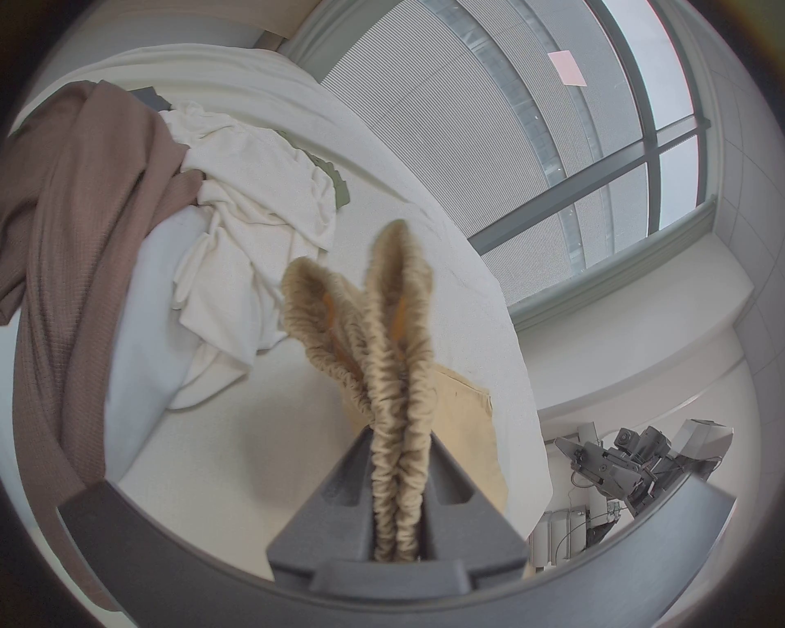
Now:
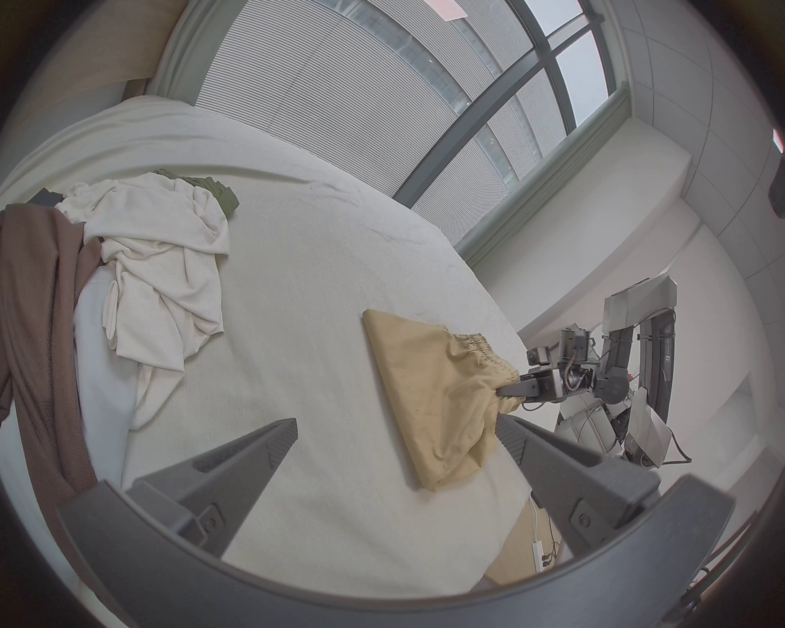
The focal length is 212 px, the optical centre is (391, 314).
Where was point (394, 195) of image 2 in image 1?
[469, 238]
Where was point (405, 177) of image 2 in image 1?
[484, 225]
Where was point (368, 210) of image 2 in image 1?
[449, 248]
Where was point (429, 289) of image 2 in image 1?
[482, 348]
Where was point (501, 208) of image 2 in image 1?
[564, 285]
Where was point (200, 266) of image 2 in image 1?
[303, 256]
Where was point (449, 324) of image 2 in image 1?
[490, 389]
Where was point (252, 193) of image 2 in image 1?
[358, 193]
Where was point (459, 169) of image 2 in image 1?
[538, 236]
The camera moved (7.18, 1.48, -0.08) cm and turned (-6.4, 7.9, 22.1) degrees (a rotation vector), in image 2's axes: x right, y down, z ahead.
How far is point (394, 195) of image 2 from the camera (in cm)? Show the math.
In image 1: (469, 238)
Lens distortion: too large to triangulate
Estimated depth: about 140.6 cm
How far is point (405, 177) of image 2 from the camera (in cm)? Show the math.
In image 1: (484, 225)
Lens distortion: too large to triangulate
Estimated depth: about 131.5 cm
